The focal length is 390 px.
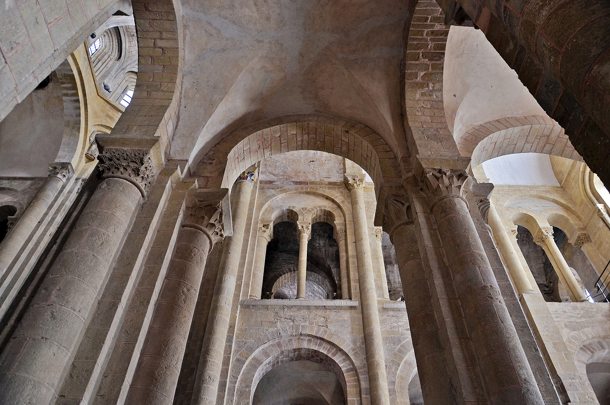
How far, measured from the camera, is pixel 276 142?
6609 millimetres

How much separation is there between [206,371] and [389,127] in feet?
18.1

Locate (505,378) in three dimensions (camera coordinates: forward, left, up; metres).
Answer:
(3.00, -1.54, -1.35)

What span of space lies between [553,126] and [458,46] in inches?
85.1

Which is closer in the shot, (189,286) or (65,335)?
(65,335)

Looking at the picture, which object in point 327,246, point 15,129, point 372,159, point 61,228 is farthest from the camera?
point 327,246

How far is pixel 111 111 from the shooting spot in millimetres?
11047

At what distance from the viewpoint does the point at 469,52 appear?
6055mm

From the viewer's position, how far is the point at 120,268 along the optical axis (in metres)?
3.53

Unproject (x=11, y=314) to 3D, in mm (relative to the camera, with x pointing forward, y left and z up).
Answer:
(2912, 2194, -835)

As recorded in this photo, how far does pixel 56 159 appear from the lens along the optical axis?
29.5 feet

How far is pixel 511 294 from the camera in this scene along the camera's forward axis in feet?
12.1

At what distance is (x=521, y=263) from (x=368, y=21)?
7949 millimetres

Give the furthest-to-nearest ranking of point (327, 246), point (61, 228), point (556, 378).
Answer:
point (327, 246)
point (556, 378)
point (61, 228)

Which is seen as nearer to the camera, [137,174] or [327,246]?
[137,174]

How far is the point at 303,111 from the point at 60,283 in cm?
461

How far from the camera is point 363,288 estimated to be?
9.74 meters

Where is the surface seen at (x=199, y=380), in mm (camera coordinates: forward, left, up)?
(7148, 1940, -3265)

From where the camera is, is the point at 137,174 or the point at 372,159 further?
the point at 372,159

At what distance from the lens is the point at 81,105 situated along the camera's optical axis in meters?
9.62

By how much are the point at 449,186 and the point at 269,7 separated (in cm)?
369

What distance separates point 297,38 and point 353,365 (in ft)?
21.8

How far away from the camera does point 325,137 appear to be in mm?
6621
